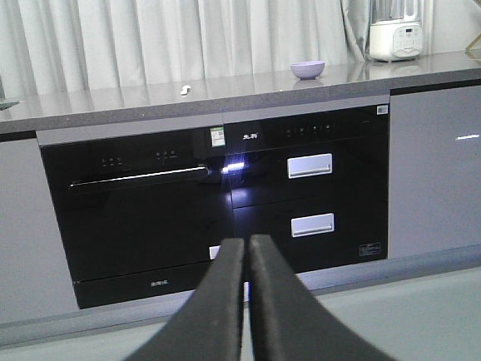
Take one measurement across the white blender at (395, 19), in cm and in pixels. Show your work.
Physical span ≈ 22.9 cm
Endpoints: (371, 19), (421, 19)
Apparent span = 421 - 371 = 50 px
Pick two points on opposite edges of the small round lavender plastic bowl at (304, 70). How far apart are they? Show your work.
Physical span ≈ 11.3 cm
Endpoints: (291, 70), (322, 70)
Apparent span = 322 - 291 = 31 px
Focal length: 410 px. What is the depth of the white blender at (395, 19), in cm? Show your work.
Depth = focal length * physical span / apparent span = 410 * 22.9 / 50 = 187.8 cm
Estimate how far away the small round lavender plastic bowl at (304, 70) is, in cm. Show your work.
Depth = focal length * physical span / apparent span = 410 * 11.3 / 31 = 149.5 cm
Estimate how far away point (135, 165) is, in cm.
136.2
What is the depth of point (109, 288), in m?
1.480
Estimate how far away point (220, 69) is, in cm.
193.9
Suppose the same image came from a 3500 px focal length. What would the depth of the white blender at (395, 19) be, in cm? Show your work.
Depth = focal length * physical span / apparent span = 3500 * 22.9 / 50 = 1603.0 cm
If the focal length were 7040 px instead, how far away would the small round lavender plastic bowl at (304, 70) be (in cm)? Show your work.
Depth = focal length * physical span / apparent span = 7040 * 11.3 / 31 = 2566.2 cm
